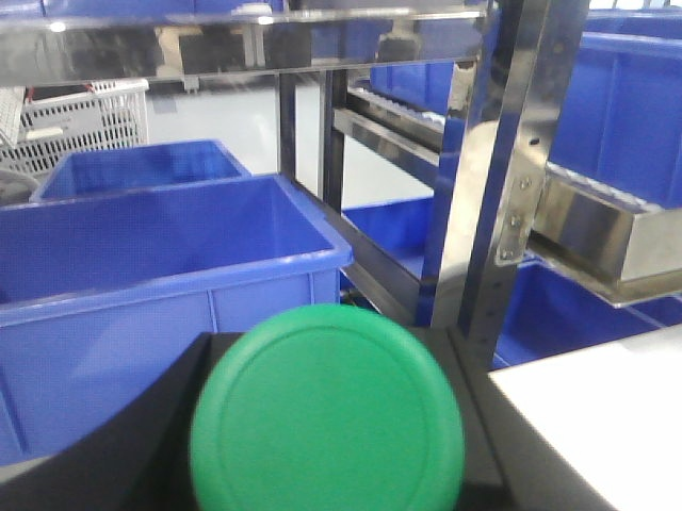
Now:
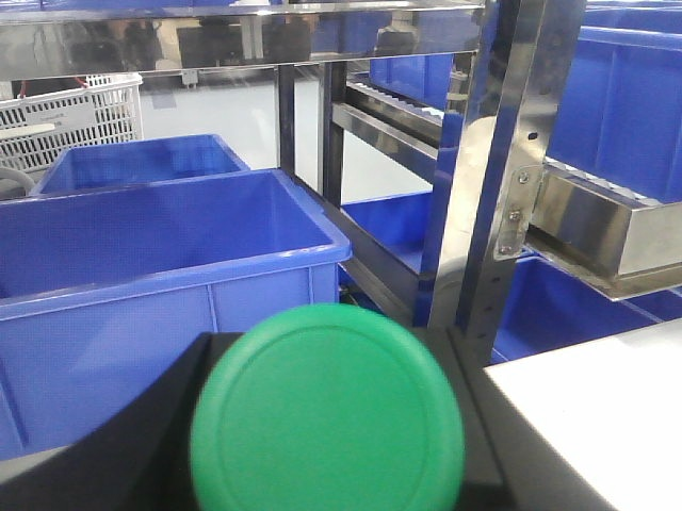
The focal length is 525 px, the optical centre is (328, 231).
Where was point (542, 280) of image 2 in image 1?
[544, 286]
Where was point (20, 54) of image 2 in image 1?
[22, 61]
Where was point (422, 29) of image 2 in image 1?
[423, 36]
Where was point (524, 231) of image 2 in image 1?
[526, 237]
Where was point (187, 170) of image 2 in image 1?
[187, 175]
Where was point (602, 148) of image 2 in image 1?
[604, 154]
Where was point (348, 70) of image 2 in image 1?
[349, 76]
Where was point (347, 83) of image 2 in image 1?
[348, 89]
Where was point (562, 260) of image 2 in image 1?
[564, 265]
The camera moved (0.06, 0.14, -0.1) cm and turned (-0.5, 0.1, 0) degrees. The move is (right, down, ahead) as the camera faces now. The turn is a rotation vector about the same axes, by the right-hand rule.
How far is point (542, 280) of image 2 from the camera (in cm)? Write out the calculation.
In image 1: (544, 286)
Lens distortion: small
Corrected for the turn = (544, 286) rotated by (0.5, -0.1, 0) degrees = (543, 281)
Disparity in x = 543 - 542 = 1 px, too small to triangulate
Depth by eye ≈ 121.0 cm
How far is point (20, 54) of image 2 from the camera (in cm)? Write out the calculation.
In image 1: (22, 61)
Lens distortion: small
Corrected for the turn = (22, 61) rotated by (0.5, -0.1, 0) degrees = (20, 56)
Disparity in y = 56 - 54 = 2 px, too small to triangulate
Depth by eye ≈ 34.2 cm
